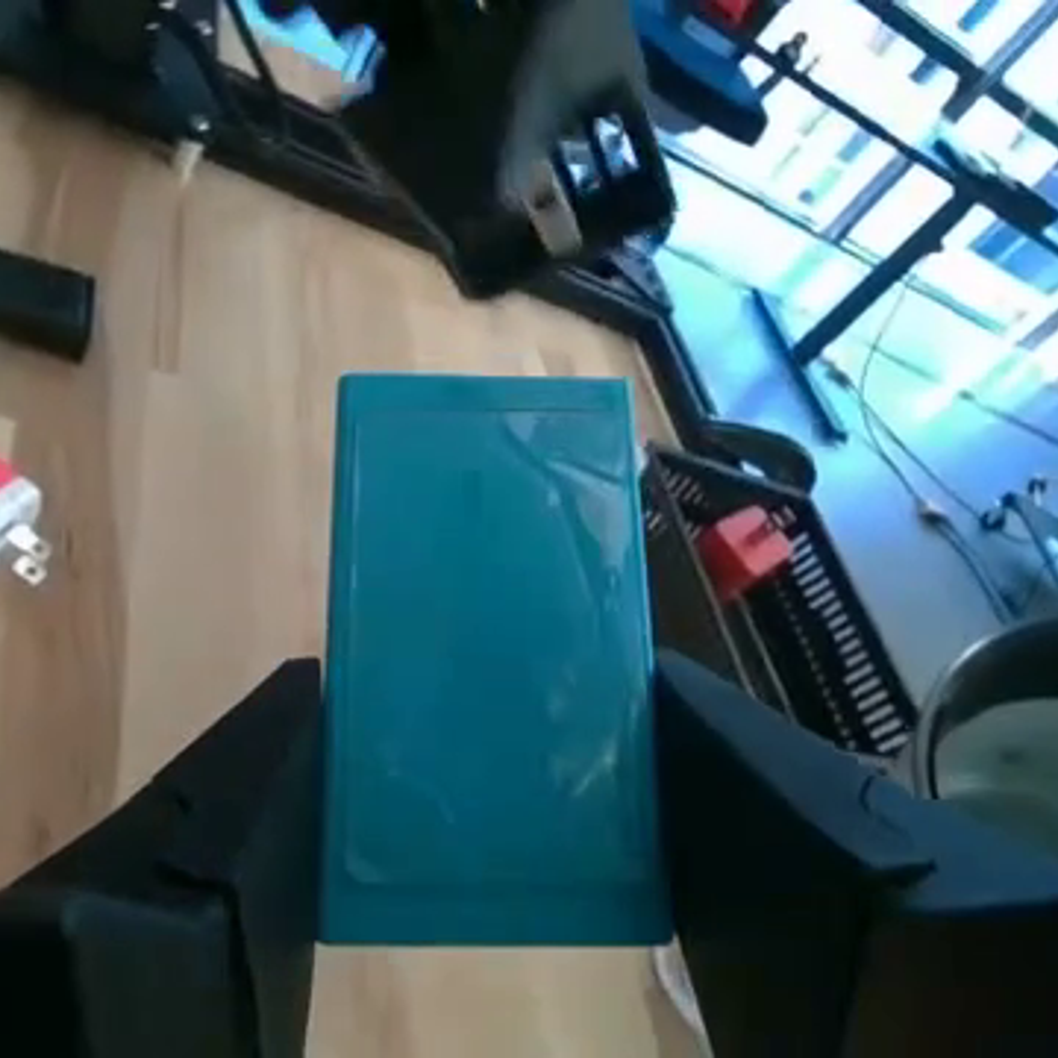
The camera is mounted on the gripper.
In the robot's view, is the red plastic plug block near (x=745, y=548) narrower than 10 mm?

no

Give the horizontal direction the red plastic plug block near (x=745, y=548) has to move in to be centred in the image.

left

